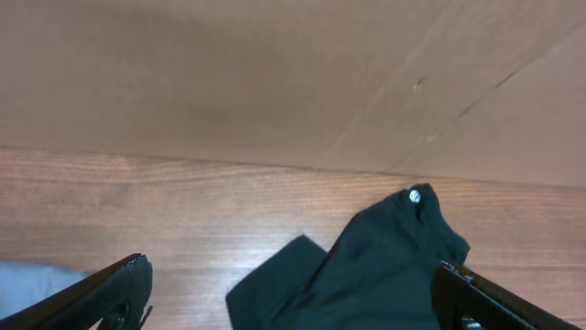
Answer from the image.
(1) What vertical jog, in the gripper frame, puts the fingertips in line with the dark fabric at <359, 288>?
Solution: down: 28.7 cm
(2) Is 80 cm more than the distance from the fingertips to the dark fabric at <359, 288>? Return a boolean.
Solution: true
